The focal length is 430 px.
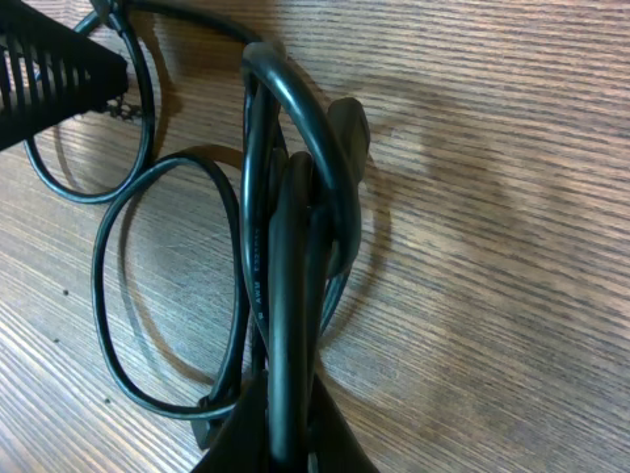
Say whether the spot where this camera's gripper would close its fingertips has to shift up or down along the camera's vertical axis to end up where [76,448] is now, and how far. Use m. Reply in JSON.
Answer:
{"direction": "down", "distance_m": 0.096}

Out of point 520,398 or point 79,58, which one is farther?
point 79,58

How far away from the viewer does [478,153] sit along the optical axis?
5.23 inches

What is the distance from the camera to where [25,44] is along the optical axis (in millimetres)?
141

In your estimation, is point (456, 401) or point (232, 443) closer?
point (232, 443)

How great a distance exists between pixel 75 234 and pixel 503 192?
214 millimetres

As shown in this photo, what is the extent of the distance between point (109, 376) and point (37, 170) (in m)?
0.12

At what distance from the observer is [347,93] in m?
0.15

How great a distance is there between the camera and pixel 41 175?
227 millimetres

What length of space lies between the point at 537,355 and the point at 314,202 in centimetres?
9.1

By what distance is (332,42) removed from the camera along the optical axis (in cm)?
15.0

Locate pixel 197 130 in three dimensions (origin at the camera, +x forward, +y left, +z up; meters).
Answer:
(0.182, 0.051, 0.046)

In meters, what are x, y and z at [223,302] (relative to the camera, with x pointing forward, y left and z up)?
(0.185, 0.040, -0.029)

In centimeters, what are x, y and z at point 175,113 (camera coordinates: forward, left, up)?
(18.7, 6.3, 5.5)

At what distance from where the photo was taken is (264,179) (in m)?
0.09

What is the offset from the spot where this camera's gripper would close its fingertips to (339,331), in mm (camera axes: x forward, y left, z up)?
(66, -15, -1)

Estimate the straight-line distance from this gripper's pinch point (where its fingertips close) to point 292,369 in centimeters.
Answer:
2.8

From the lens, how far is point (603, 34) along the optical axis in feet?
0.38

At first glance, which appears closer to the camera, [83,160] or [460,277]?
[460,277]

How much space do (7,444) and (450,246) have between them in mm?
340

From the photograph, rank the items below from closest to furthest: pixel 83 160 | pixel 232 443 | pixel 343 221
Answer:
pixel 232 443 → pixel 343 221 → pixel 83 160

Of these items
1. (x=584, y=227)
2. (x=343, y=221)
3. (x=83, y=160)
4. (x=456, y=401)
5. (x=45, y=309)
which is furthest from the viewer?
(x=45, y=309)

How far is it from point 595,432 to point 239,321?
0.12 metres

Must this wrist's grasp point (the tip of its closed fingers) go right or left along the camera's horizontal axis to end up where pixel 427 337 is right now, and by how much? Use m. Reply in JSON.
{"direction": "right", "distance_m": 0.043}

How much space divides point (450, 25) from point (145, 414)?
22.2 cm

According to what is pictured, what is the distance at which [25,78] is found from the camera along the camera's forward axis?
5.68 inches

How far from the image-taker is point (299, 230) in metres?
0.08
